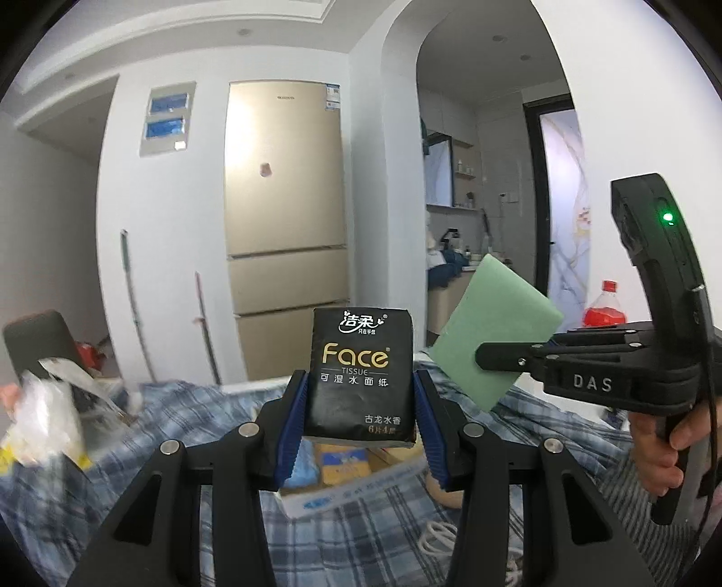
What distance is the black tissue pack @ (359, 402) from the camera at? around 10.7 cm
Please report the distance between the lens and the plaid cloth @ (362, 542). around 19.4 cm
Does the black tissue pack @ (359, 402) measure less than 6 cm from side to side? yes
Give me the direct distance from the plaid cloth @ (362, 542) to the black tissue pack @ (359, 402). around 20.9 cm
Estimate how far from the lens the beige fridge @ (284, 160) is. around 102.4 cm
